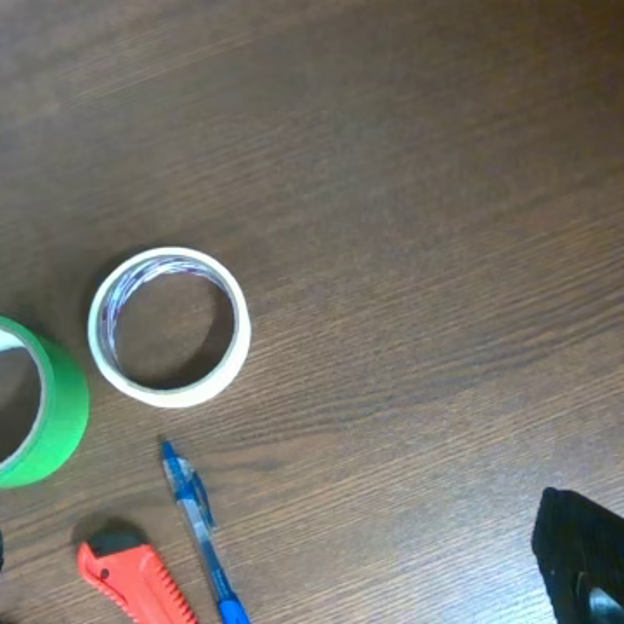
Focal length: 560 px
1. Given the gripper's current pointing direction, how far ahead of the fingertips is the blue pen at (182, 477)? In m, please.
0.170 m
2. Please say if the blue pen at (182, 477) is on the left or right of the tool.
Left
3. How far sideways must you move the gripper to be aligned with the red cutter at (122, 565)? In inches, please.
Left 3.1 in
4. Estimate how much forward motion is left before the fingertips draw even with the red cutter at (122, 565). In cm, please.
13.6 cm
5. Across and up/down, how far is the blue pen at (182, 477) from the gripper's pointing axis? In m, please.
Left 0.050 m and down 0.140 m
